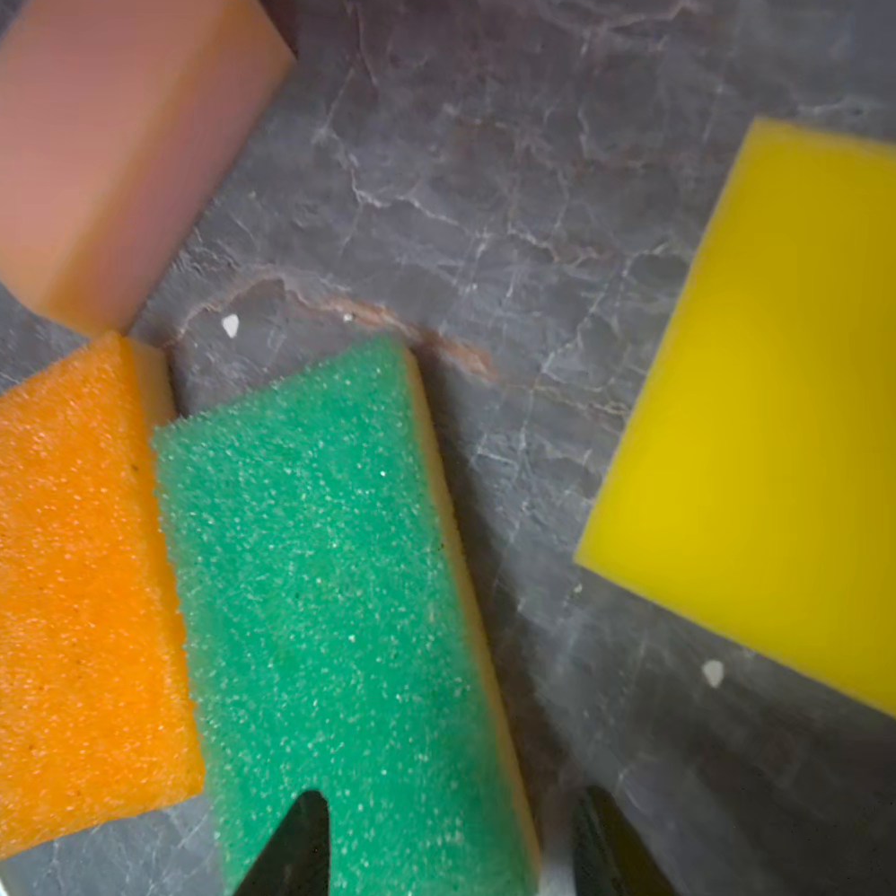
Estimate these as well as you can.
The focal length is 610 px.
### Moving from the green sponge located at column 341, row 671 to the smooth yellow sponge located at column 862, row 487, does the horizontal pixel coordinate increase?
Yes.

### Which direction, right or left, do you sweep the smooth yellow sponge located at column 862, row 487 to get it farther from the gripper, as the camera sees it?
Right.

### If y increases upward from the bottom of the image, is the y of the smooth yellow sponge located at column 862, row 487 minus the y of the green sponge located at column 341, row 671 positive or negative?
Positive.

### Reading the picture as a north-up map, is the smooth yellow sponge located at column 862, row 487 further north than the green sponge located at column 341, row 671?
Yes.

